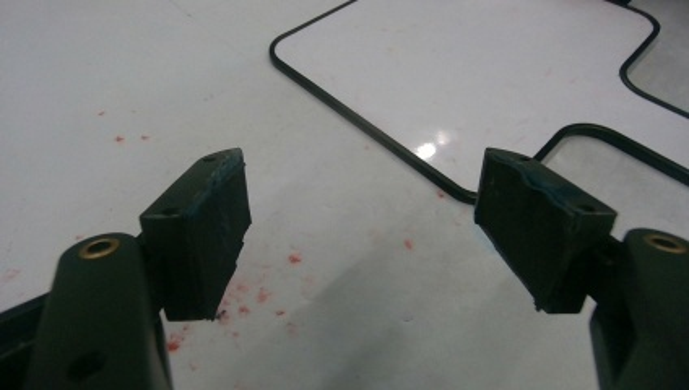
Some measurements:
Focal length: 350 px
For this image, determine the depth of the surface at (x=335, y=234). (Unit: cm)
Roughly 14 centimeters.

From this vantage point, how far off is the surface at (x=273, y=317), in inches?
Estimated at 5 inches.

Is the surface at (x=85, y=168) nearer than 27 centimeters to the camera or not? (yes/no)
yes

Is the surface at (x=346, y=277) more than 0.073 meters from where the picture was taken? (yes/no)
yes

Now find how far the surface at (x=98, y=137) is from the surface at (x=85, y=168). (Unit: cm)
The distance is about 2 centimeters.

